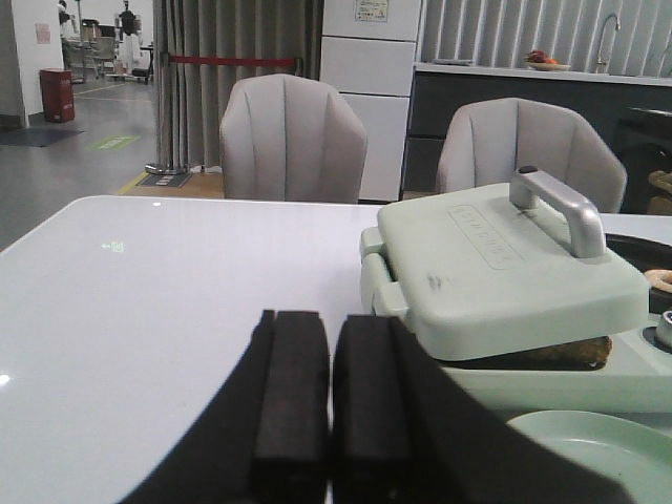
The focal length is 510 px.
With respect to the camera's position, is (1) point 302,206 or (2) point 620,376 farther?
(1) point 302,206

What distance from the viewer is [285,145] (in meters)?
1.743

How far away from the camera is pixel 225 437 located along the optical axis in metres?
0.071

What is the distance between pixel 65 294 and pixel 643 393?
0.541 metres

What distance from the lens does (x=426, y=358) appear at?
0.306 ft

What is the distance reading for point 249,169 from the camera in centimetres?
165.6

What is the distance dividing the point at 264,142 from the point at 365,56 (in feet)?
5.606

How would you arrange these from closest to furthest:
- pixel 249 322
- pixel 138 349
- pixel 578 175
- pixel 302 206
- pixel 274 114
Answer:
pixel 138 349 → pixel 249 322 → pixel 302 206 → pixel 578 175 → pixel 274 114

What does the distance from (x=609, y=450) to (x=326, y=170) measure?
1450 millimetres

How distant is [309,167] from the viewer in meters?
1.760

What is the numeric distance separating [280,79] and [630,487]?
5.318 feet

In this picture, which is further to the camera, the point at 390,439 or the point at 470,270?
the point at 470,270

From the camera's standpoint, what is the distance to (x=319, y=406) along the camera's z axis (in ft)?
0.271

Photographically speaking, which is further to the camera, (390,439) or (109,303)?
(109,303)

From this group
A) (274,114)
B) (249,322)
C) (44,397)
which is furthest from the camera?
(274,114)

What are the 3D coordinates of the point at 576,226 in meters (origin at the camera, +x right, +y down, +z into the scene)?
(0.180, -0.002, 0.388)

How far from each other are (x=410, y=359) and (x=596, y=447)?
35.0 cm

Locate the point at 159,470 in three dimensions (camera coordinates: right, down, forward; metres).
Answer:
(-0.022, 0.030, 0.065)

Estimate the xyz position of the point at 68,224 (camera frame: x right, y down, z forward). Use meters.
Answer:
(-0.385, -0.006, 0.745)

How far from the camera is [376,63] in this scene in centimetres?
317.0

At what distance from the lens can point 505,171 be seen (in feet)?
4.628

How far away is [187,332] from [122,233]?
29.1 centimetres

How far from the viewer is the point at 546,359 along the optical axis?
14.80 inches
